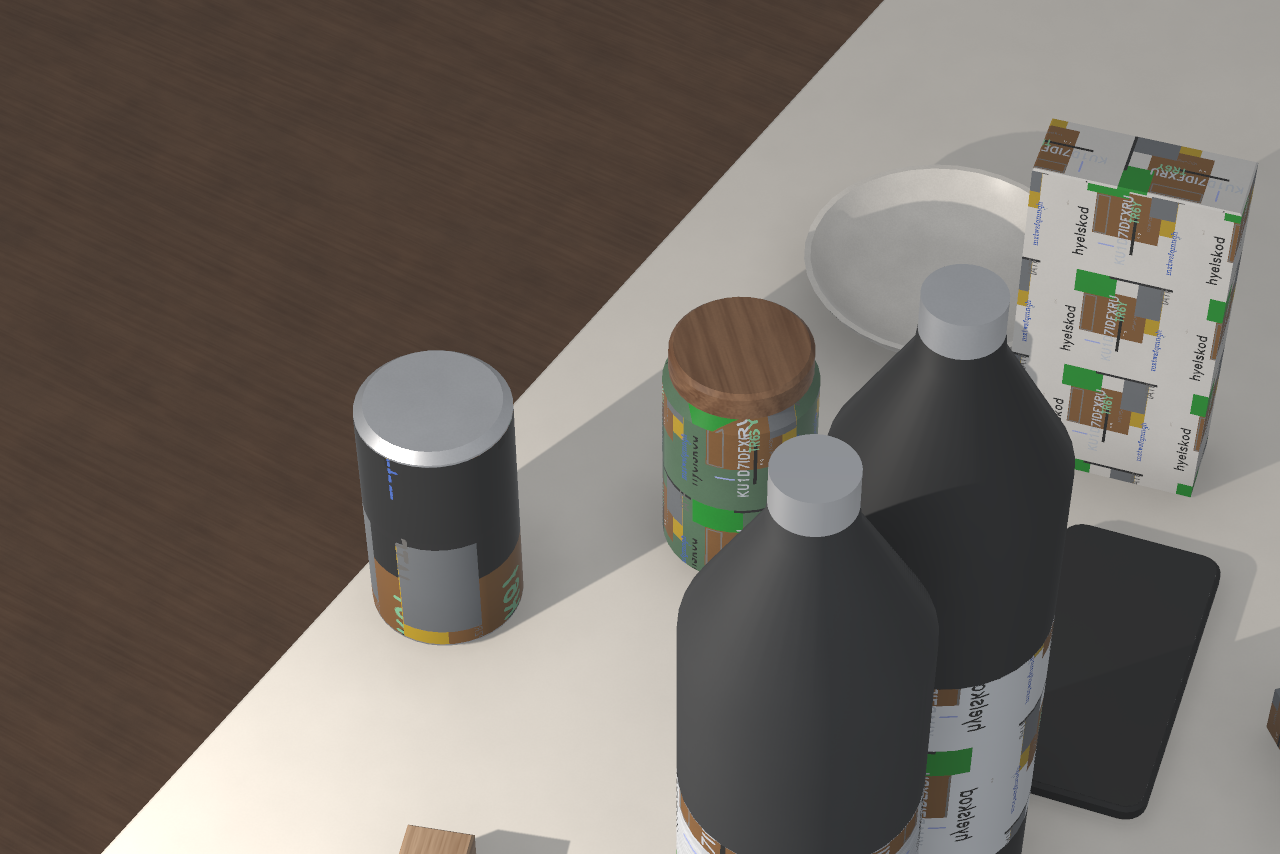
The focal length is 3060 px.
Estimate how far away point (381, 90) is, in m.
2.976
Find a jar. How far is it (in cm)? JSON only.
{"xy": [730, 416], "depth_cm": 126.8}
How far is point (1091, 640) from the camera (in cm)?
131.0
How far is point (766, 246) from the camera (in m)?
1.494
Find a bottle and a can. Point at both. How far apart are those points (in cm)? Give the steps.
Bottle: pixel (804, 676), depth ≈ 99.0 cm
Can: pixel (440, 496), depth ≈ 124.7 cm
Offset across the image ≈ 14.4 cm
Depth offset = 124.7 − 99.0 = 25.7 cm
Total distance = √(offset across the image² + depth offset²) = √(14.4² + 25.7²) = 29.5 cm
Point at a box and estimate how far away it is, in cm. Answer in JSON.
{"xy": [1130, 296], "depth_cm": 130.3}
